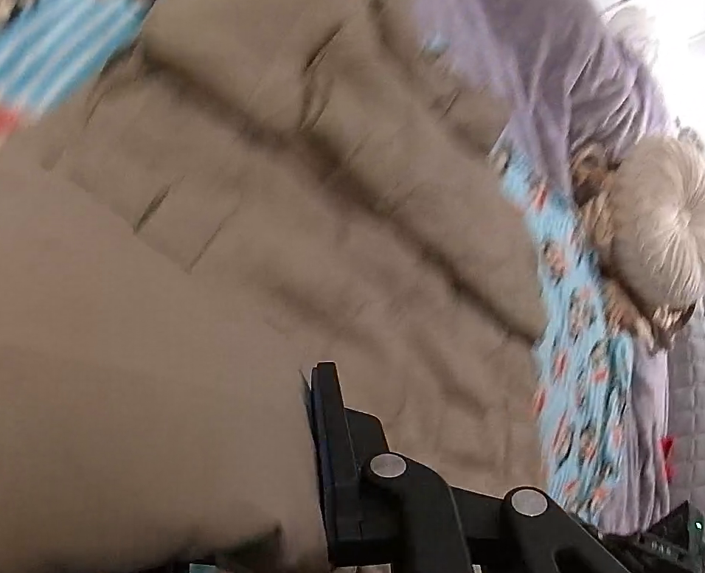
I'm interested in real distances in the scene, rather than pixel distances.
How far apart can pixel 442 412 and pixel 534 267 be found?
270 mm

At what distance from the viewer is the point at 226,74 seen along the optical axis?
0.26m

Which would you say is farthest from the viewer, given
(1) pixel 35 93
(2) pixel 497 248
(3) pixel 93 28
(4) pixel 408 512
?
(2) pixel 497 248

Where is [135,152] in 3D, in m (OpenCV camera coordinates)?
(-0.117, -0.073, 0.219)

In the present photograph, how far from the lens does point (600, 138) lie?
3.110 ft

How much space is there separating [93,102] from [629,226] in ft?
3.09

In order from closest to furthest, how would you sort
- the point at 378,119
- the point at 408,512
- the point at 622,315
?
the point at 408,512 → the point at 378,119 → the point at 622,315

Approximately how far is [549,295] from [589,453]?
31.0cm

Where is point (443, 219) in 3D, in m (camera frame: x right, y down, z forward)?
(0.081, -0.058, 0.393)

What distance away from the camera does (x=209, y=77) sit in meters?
0.25

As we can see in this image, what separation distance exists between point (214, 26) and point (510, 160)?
56.1cm

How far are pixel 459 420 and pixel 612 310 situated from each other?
2.296 ft

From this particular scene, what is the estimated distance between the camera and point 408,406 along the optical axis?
1.106 ft

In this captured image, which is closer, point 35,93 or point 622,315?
point 35,93

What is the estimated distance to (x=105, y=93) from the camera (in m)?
0.22

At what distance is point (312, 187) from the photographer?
12.32 inches

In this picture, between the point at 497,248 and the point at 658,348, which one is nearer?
the point at 497,248

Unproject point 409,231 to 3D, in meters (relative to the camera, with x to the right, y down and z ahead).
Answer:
(0.048, -0.045, 0.377)

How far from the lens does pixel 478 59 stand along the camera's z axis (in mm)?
713

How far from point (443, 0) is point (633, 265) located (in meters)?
0.65

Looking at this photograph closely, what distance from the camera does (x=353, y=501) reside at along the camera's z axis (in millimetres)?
75

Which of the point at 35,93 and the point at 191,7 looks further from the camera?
the point at 191,7

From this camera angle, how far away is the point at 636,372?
86.3cm
